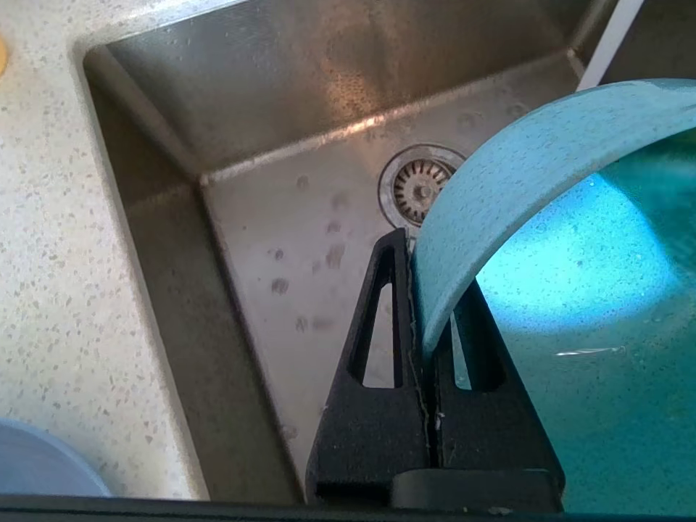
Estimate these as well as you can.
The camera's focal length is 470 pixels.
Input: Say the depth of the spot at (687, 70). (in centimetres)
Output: 40.4cm
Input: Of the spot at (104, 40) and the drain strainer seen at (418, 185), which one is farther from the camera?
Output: the drain strainer seen at (418, 185)
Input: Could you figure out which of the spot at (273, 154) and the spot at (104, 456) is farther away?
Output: the spot at (273, 154)
